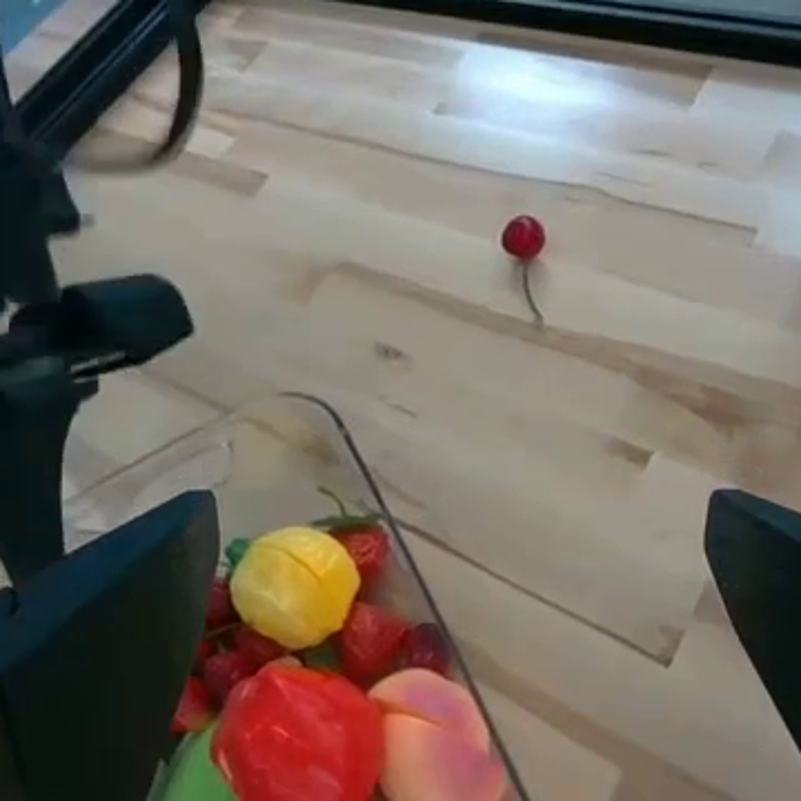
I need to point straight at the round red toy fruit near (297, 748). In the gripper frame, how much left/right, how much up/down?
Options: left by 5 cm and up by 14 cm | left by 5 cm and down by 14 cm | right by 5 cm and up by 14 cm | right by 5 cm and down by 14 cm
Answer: left by 5 cm and down by 14 cm
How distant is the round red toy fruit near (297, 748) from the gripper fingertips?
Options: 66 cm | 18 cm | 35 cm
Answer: 18 cm
